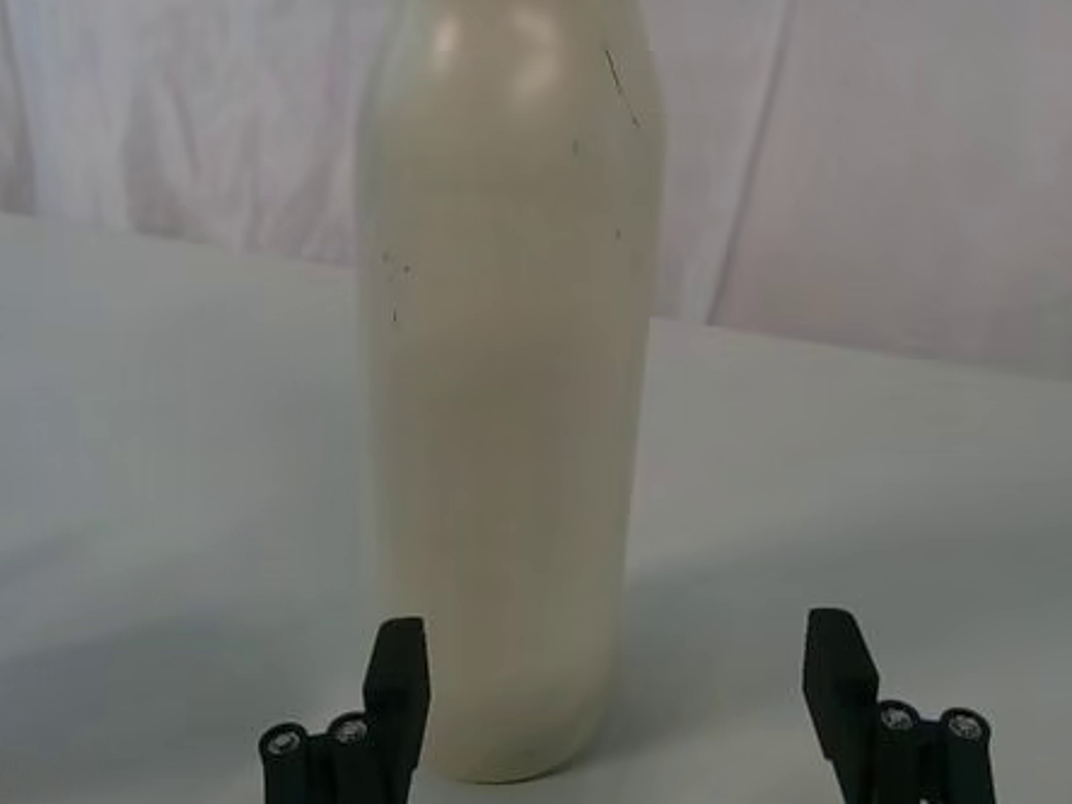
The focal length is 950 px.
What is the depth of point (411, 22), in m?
0.169
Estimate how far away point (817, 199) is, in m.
0.543
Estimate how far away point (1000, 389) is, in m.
0.477
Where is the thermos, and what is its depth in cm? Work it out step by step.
Position in the image: (505, 346)
Endpoints: (358, 275), (655, 275)
Size in the image = 655 - 358 = 297 px
Real size ≈ 6.0 cm
Depth = focal length × real size / size in the image = 950 × 6.0 / 297 = 19.2 cm
